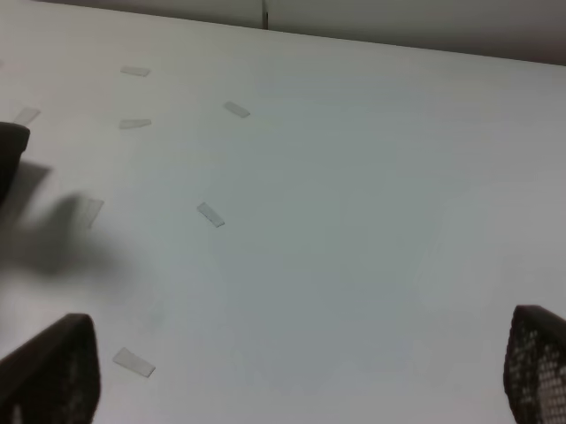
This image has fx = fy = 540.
**How far from the surface at (345, 329) is the surface at (439, 205)?**
16.4 centimetres

**I'd like to know how much farther the surface at (268, 41) is than the surface at (345, 329) from where the camera is.**
26.9 centimetres

**Give the depth of the surface at (87, 248) relative to the camera.**
43.2 centimetres

**Estimate the camera's range to the surface at (439, 205).**
49.4 centimetres

**Which one's nearer, the surface at (185, 28) or the surface at (24, 210)?**
The surface at (24, 210)

**So how far is the surface at (185, 28) from the surface at (469, 88)?**
35.0 centimetres

**From where this photo was taken, how far away is the surface at (469, 88)?**
62.1 centimetres

